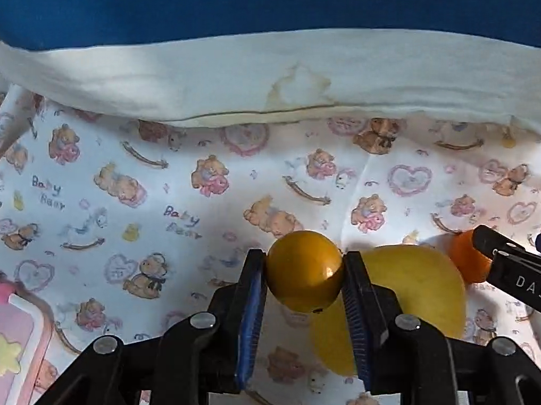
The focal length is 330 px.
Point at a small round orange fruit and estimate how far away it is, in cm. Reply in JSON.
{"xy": [305, 271], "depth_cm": 10.5}
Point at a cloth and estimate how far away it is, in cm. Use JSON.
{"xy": [115, 203], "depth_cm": 24.0}
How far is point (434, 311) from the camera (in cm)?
13.3
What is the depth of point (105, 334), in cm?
16.1
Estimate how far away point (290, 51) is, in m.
0.139
